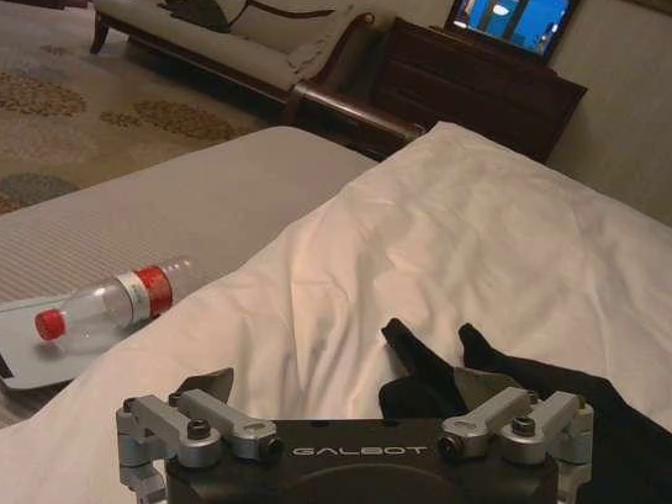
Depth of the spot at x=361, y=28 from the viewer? About 262 centimetres
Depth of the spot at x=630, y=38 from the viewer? About 285 centimetres
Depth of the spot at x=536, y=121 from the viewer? About 271 centimetres
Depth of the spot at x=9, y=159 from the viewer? About 170 centimetres
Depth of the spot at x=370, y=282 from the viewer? About 54 centimetres
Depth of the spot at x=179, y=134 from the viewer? About 244 centimetres
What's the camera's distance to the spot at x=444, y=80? About 278 centimetres
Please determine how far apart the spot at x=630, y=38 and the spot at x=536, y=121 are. About 77 centimetres
